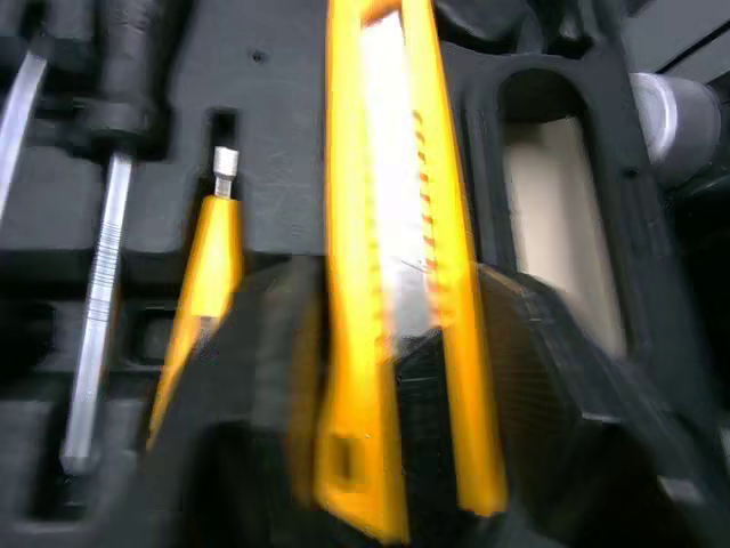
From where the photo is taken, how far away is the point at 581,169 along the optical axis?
120 mm

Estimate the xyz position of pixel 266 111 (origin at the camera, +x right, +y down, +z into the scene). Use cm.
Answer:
(-2.4, -3.9, 11.1)

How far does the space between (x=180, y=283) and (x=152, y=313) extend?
0.033 ft

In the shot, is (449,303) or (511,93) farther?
(511,93)

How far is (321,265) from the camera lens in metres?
0.098

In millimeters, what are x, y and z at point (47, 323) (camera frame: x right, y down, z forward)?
(-70, 12, 98)

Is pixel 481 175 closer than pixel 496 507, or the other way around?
pixel 496 507

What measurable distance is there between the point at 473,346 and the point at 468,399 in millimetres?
11

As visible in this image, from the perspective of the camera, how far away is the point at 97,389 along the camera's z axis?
8.9cm

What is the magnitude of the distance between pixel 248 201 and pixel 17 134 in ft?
0.181

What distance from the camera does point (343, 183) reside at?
0.336 feet

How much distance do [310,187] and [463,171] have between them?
0.036 meters

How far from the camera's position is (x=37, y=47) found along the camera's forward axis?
0.355ft

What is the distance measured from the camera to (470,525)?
82mm

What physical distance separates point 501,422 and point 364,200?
0.178 ft

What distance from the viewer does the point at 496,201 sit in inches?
4.04

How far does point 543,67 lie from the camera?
0.119 metres

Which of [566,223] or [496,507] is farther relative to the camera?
[566,223]

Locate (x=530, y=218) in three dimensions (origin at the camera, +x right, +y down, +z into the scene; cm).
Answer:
(4.7, -1.5, 12.6)

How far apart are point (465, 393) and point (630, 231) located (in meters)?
0.060

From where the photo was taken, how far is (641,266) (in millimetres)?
105
